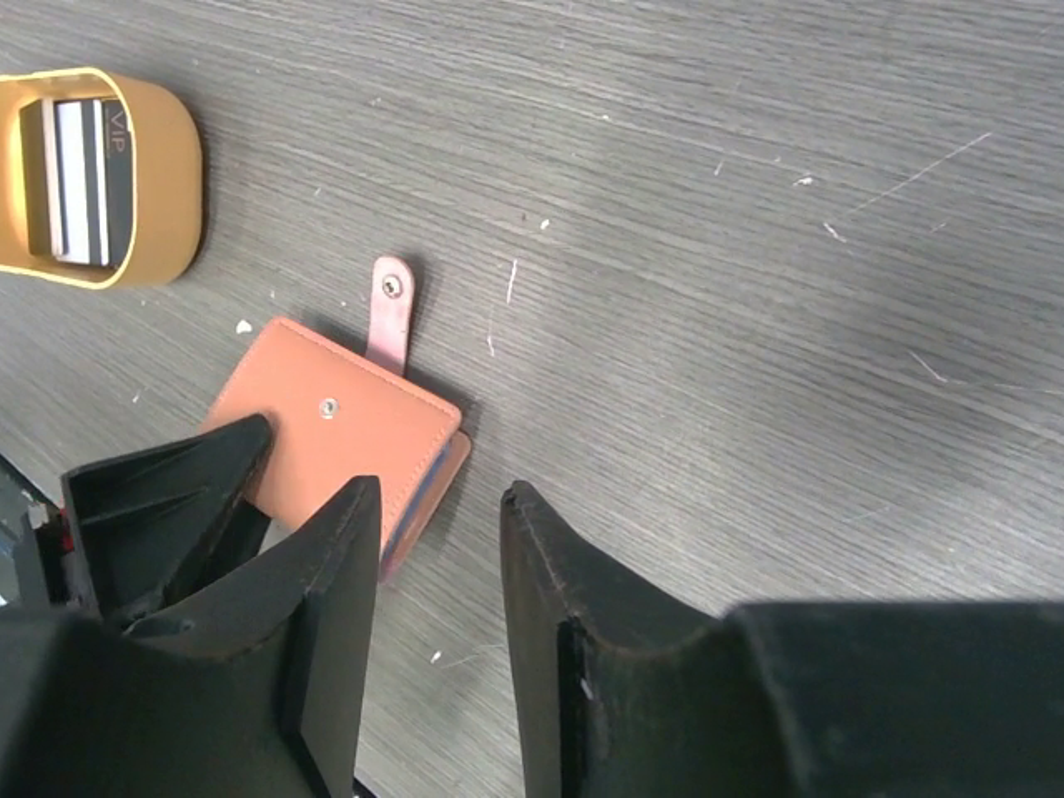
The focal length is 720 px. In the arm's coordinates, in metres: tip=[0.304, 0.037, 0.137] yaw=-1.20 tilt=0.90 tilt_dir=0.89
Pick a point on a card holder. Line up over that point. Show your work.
Card holder: pixel (363, 424)
Spot straight below the gripper: (630, 420)
Error right in the picture ≈ -0.105 m
Error up in the picture ≈ -0.008 m
Picture right, in the arm's axes = (cos(yaw), sin(yaw)) = (cos(-1.20), sin(-1.20)) = (0.362, -0.932)
Picture up, in the arm's axes = (-sin(yaw), cos(yaw)) = (0.932, 0.362)
Move = error right × picture right + error up × picture up = -0.105 × (0.362, -0.932) + (-0.008) × (0.932, 0.362) = (-0.045, 0.095) m
Goal = tip + move = (0.304, 0.037) + (-0.045, 0.095) = (0.259, 0.132) m
Distance to move = √((-0.045)² + 0.095²) = 0.105 m
Already lined up (within 0.02 m)? 0.105 ≥ 0.02, so no
